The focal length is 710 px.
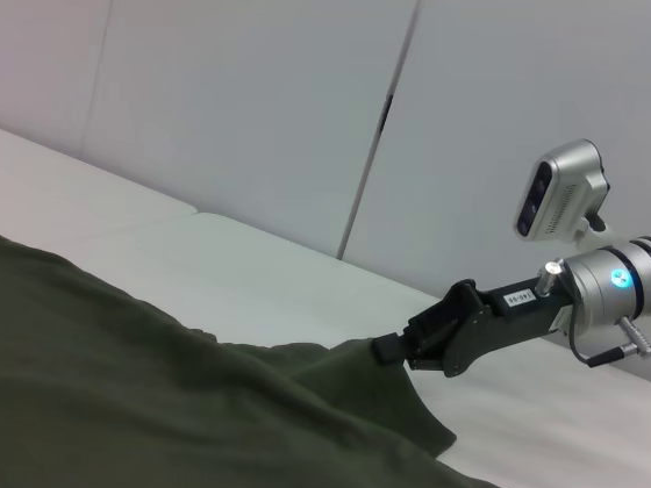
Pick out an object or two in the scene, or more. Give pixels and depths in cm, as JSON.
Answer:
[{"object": "white panelled wall", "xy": [242, 80], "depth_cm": 85.0}]

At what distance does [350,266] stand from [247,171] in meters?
0.177

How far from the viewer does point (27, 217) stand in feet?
2.183

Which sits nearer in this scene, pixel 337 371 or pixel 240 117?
pixel 337 371

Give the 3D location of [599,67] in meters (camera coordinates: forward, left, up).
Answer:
(0.723, -0.274, 0.177)

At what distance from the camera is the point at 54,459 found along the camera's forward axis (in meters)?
0.340

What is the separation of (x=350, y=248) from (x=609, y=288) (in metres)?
0.396

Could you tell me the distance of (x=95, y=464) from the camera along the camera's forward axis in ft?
1.134

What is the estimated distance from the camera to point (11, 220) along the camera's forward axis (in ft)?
2.117

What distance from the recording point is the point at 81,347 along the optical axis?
445mm

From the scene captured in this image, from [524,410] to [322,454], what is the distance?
23.7 centimetres

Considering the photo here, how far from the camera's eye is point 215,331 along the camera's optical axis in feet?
1.797

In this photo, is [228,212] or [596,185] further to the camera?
[228,212]

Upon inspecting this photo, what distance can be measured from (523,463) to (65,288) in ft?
1.142

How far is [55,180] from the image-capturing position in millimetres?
814

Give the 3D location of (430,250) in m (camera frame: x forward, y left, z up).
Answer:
(0.820, -0.121, -0.007)

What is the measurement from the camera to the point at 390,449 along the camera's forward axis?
16.61 inches

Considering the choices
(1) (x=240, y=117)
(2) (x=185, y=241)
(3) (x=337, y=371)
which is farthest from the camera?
(1) (x=240, y=117)
